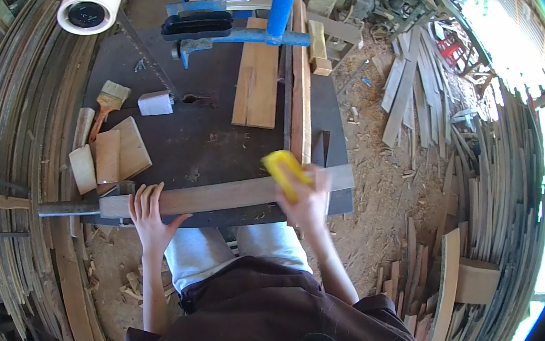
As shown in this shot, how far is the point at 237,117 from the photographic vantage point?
503 mm

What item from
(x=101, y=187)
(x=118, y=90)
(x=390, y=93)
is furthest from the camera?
(x=390, y=93)

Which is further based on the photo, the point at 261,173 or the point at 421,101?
the point at 421,101

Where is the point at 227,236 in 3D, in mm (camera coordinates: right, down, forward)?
(-153, 233, 702)

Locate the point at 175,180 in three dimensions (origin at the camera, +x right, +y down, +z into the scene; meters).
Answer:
(-0.231, 0.025, 0.468)

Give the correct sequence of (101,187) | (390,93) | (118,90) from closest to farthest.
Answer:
(101,187)
(118,90)
(390,93)

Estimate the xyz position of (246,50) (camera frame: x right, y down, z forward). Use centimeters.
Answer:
(-7.0, -34.6, 53.6)

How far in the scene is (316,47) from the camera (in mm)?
559

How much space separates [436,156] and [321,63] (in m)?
1.82

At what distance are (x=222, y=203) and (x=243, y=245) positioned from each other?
0.17 meters

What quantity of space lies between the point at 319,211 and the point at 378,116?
59.87 inches

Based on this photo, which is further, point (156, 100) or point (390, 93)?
point (390, 93)

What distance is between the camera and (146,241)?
0.36 m

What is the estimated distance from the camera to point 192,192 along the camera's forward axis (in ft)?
1.34

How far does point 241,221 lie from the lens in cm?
49.8

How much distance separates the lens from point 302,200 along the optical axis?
381 millimetres

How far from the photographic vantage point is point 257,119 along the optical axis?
0.51 m

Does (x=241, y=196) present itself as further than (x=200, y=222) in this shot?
No

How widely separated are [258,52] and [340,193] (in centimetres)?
45.7

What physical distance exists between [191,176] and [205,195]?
0.09 metres

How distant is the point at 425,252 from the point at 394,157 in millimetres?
870

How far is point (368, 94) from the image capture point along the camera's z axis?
158.5cm

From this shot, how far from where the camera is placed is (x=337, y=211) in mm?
523
